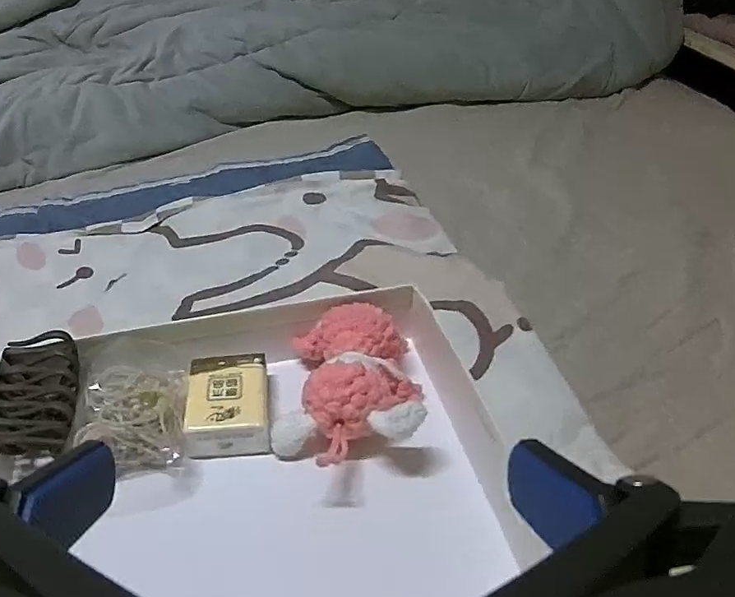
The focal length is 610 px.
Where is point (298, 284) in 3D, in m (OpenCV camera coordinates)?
(-0.059, -0.012, 0.524)

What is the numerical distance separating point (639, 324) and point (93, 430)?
1.472ft

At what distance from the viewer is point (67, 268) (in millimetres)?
539

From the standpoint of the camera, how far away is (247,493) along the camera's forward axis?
0.36 m

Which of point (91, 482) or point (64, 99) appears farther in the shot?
point (64, 99)

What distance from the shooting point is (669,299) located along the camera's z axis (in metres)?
0.54

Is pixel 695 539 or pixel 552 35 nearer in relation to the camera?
pixel 695 539

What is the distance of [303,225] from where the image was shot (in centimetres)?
59.1

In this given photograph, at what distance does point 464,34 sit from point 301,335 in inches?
25.50

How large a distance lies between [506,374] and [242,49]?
0.60 metres

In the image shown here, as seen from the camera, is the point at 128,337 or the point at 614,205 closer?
the point at 128,337

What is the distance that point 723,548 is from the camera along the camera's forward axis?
0.07 metres

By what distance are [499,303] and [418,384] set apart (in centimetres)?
9.6

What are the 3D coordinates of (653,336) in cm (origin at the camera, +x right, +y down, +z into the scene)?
(25.3, 3.4, 50.0)

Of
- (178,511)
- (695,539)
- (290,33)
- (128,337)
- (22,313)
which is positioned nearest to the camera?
(695,539)

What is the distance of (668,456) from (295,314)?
0.29 m

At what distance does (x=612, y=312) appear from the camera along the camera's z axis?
0.52m

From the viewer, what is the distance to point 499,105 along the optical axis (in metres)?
0.89

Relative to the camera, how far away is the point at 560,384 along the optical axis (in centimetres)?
41.3

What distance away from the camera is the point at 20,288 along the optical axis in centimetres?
51.2

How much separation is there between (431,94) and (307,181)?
33.1 centimetres

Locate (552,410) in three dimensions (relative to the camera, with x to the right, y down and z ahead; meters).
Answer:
(0.127, 0.076, 0.399)

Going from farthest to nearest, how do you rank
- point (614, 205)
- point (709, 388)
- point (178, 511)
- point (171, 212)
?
point (614, 205) → point (171, 212) → point (709, 388) → point (178, 511)
